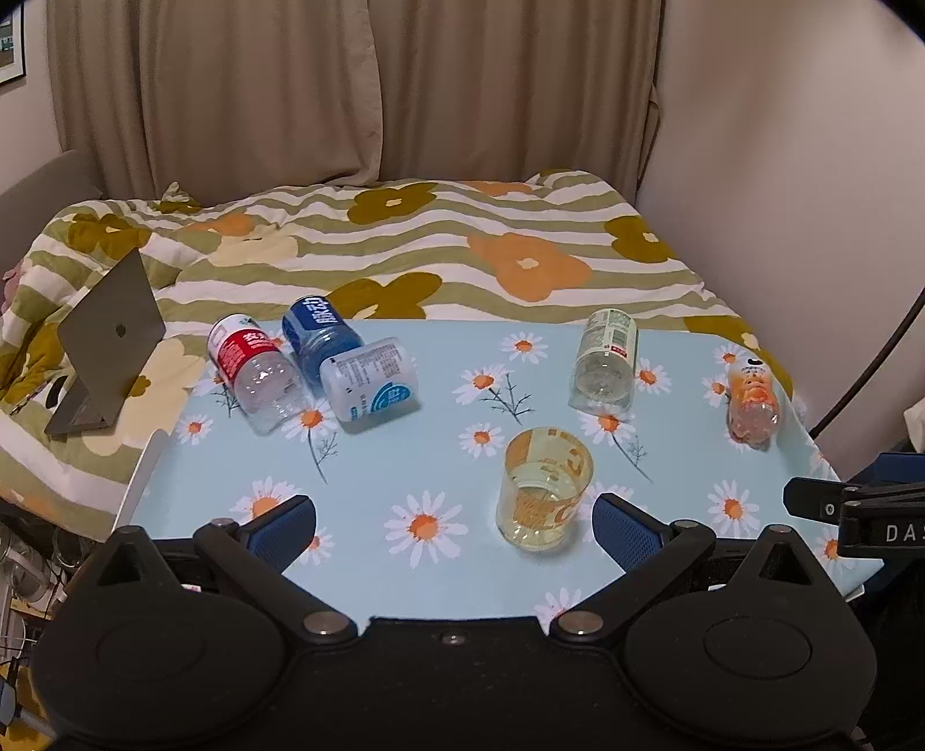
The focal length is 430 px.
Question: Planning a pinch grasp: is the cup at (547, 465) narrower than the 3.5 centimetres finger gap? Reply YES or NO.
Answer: NO

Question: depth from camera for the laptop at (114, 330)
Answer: 56.5 centimetres

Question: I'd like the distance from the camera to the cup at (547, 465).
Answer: 29.7 centimetres

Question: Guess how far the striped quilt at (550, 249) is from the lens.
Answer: 97.0 centimetres

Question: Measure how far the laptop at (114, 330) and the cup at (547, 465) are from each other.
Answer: 72.2 centimetres

